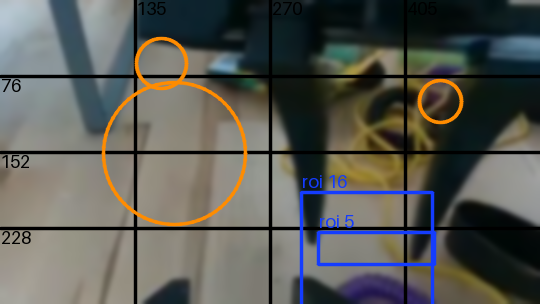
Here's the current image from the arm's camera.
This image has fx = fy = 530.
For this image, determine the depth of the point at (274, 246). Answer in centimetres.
25 centimetres
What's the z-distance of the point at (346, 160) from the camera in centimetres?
30 centimetres
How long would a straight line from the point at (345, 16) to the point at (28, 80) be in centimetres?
28 centimetres
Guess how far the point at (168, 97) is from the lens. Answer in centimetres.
36 centimetres
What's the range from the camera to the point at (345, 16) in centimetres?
20 centimetres
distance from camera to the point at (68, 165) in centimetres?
30 centimetres
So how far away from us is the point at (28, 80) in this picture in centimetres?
38 centimetres
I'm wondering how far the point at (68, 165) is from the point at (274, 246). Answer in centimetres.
14 centimetres
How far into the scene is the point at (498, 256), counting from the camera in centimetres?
23 centimetres
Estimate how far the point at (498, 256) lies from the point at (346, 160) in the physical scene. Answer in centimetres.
10 centimetres
